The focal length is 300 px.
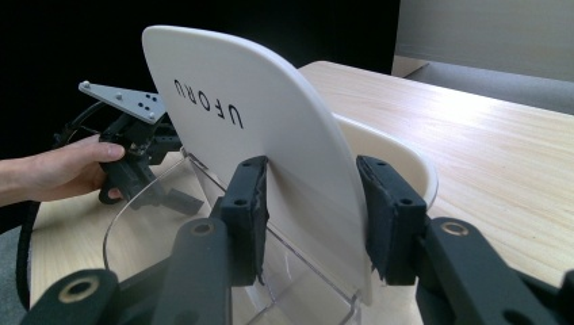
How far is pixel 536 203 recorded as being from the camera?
27.9cm

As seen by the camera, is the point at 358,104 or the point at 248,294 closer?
the point at 248,294

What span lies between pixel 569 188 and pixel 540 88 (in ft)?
5.087

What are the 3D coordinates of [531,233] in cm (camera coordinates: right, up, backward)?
(21.4, -6.2, -25.5)

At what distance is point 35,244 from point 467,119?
0.582 metres

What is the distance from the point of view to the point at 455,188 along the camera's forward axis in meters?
0.311

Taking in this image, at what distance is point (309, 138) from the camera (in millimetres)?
86

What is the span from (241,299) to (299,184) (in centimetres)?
18.4

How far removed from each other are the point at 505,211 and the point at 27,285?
0.583 m

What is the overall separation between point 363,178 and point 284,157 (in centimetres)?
2.9

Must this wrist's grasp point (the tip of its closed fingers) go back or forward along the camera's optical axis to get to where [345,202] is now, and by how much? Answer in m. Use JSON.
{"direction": "back", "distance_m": 0.024}

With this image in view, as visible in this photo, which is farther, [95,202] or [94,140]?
[95,202]

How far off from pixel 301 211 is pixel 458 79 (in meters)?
1.905

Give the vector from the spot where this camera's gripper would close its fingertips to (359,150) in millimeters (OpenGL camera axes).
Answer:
(37, 14, -73)

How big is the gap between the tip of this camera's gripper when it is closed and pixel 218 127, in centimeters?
7.4

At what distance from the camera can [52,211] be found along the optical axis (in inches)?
15.79

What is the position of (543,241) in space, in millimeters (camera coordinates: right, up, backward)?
(217, -67, -247)

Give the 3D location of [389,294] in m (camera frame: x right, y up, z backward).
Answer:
(0.081, -0.105, -0.232)

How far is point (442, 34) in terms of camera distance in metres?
1.728

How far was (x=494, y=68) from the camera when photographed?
1601mm

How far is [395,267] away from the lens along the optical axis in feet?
0.256

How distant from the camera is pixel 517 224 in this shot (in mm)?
264

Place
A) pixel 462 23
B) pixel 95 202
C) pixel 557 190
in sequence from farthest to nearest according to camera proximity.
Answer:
pixel 462 23
pixel 95 202
pixel 557 190

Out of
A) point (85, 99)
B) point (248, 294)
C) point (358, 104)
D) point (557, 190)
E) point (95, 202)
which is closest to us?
point (248, 294)

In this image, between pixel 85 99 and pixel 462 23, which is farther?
pixel 462 23

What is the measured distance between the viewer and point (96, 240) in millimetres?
340

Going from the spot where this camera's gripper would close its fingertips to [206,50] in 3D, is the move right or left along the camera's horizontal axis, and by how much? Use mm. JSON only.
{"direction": "left", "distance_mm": 40}
